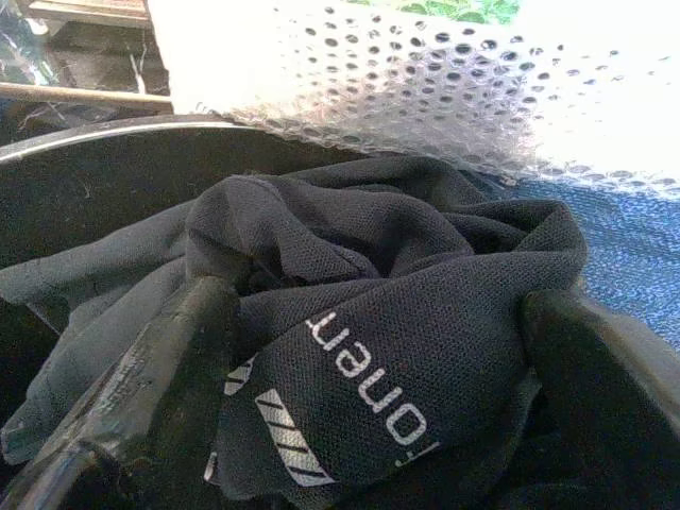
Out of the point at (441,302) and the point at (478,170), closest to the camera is the point at (441,302).
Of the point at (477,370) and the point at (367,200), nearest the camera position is the point at (477,370).
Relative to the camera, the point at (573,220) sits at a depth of 11.5cm.
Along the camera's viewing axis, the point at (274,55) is 15.5cm out.
